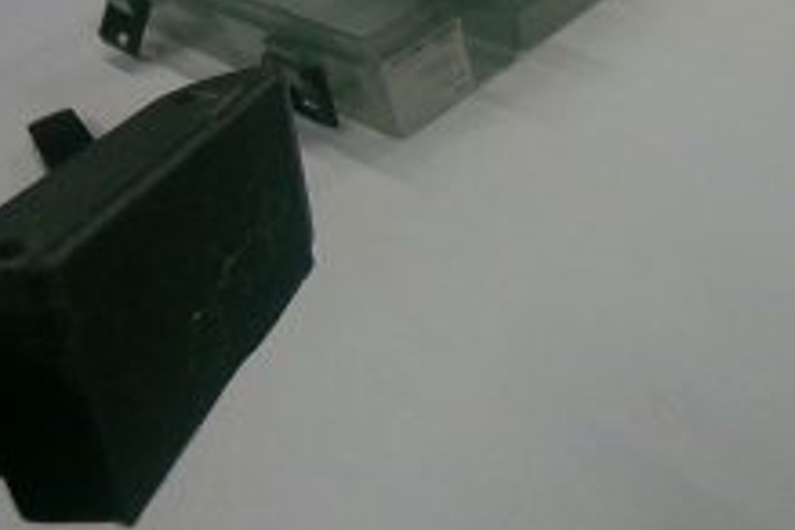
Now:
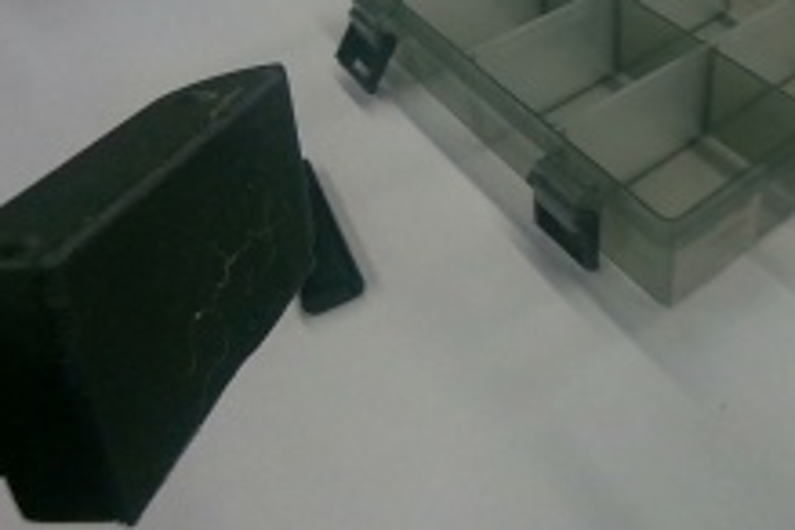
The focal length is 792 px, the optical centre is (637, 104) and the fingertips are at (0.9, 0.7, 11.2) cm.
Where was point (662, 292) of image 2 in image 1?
[391, 123]
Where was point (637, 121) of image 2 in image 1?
[361, 6]
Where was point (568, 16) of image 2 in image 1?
out of view
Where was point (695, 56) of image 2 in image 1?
out of view
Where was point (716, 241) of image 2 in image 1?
[428, 71]
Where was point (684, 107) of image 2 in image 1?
out of view
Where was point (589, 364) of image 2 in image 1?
[332, 190]
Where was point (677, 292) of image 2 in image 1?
[402, 120]
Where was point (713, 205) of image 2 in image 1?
[405, 27]
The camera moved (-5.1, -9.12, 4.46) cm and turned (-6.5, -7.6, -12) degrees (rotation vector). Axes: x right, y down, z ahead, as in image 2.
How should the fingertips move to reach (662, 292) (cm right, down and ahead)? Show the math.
In image 1: (391, 123)
Lens distortion: small
Without the rotation = (391, 123) rotated by (6.5, 7.6, 12) degrees = (511, -5)
Shift in y = -5 − 292 = -297 px
Pixels from centre = -5 − 104 = -109 px
Depth = (focal length × move down − pixels from centre × move ahead) / shift = (792 × (-9.12) − (-109) × 4.46) / (-297) = (-7223.04 − (-486.14)) / (-297) = -6736.9 / (-297) = 22.7 cm
Right of the camera = (x − centre x) × depth / focal length = (662 − 637) × 22.7 / 792 = 0.7 cm
Down from the camera = (y − centre y) × depth / focal length = (292 − 104) × 22.7 / 792 = 5.4 cm
Offset = (right, down, depth) − fingertips = (0.7, 5.4, 22.7) − (0.9, 0.7, 11.2) = (-0.2, 4.7, 11.5) cm
Between the fingers? no
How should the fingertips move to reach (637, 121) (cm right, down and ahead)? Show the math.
In image 1: (361, 6)
Lens distortion: small
Without the rotation = (361, 6) rotated by (6.5, 7.6, 12) degrees = (504, -126)
Shift in y = -126 − 121 = -247 px
Pixels from centre = -126 − 104 = -230 px
Depth = (focal length × move down − pixels from centre × move ahead) / shift = (792 × (-9.12) − (-230) × 4.46) / (-247) = (-7223.04 − (-1025.8)) / (-247) = -6197.24 / (-247) = 25.1 cm
Right of the camera = (x − centre x) × depth / focal length = (637 − 637) × 25.1 / 792 = 0.0 cm
Down from the camera = (y − centre y) × depth / focal length = (121 − 104) × 25.1 / 792 = 0.5 cm
Offset = (right, down, depth) − fingertips = (0.0, 0.5, 25.1) − (0.9, 0.7, 11.2) = (-0.9, -0.2, 13.9) cm
Between the fingers? no
